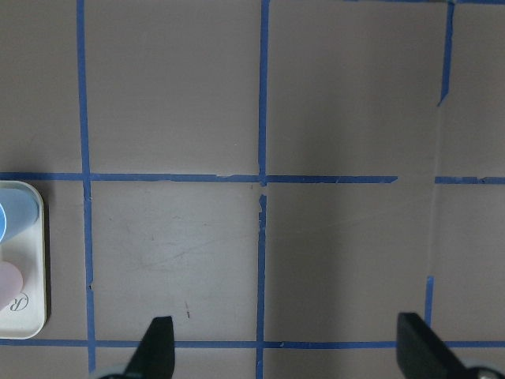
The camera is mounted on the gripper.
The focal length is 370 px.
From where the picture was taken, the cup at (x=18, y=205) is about 46 centimetres away.
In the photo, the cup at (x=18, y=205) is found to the left of the gripper.
